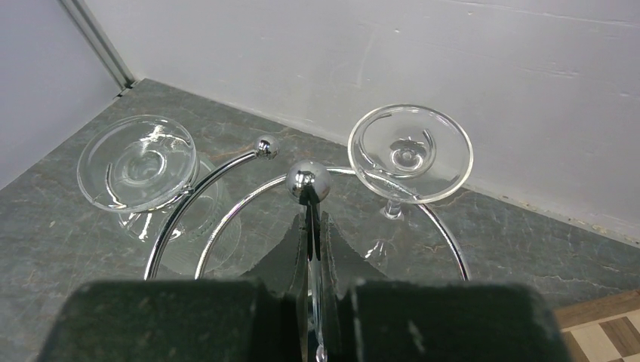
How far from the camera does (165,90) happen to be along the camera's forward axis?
0.666m

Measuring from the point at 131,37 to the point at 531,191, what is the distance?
2.388 feet

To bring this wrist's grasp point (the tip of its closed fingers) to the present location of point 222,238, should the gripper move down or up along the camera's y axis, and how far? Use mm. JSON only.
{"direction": "down", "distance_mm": 61}

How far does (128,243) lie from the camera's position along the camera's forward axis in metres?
0.457

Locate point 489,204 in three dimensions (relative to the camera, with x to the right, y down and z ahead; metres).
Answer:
(0.232, 0.031, 0.441)

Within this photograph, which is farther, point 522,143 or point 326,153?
point 326,153

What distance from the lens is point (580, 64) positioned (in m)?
0.300

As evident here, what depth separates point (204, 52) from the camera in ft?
1.786

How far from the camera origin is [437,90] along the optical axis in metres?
0.390

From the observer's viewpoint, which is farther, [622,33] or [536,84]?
[536,84]

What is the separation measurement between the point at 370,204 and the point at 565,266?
242mm

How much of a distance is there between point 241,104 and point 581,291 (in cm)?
56.7

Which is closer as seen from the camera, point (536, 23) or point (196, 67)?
point (536, 23)

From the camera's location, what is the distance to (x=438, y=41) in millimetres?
349

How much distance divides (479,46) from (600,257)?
11.46 inches

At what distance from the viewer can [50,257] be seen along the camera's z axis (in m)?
0.456

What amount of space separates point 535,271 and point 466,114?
0.669 feet

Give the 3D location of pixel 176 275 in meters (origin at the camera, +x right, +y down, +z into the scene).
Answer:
(-0.183, 0.121, 0.420)

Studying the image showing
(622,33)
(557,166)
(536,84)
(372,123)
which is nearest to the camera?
(372,123)

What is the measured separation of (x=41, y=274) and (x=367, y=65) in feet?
1.703

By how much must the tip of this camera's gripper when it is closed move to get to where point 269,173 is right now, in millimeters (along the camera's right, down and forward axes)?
(-75, -31, 359)

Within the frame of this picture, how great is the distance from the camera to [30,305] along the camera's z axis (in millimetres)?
417

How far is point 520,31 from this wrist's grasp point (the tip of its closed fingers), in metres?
0.293

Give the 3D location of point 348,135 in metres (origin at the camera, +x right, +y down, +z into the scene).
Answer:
(0.048, -0.076, 0.528)

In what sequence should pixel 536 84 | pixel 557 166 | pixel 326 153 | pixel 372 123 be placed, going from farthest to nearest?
1. pixel 326 153
2. pixel 557 166
3. pixel 536 84
4. pixel 372 123

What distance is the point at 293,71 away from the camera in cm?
48.1

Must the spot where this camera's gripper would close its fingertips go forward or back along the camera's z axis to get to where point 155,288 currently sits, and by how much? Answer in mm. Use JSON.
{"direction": "back", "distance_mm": 116}
